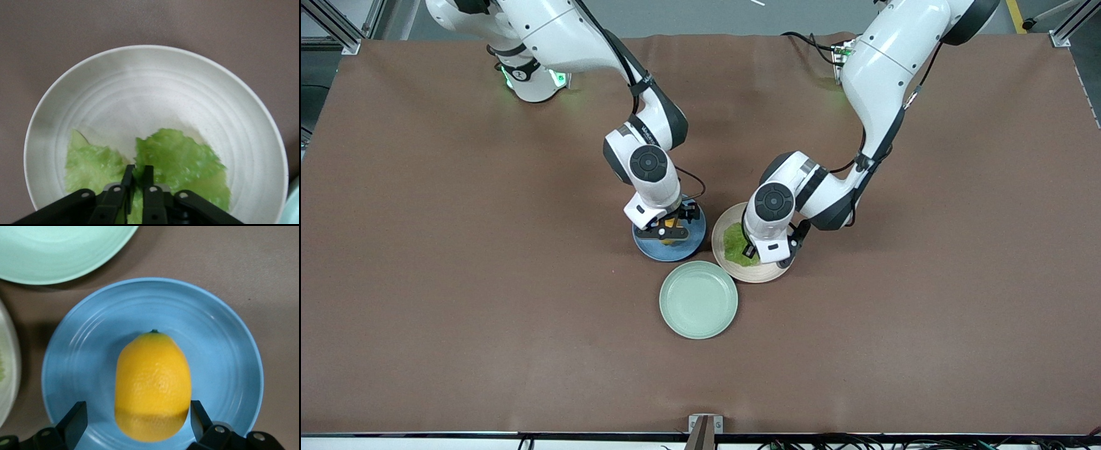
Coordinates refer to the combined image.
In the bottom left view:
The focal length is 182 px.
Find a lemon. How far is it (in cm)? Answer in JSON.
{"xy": [153, 387], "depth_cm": 11.9}
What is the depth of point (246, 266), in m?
0.163
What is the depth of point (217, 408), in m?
0.174
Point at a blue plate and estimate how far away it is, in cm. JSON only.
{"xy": [224, 347], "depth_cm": 16.1}
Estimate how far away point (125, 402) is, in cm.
12.3
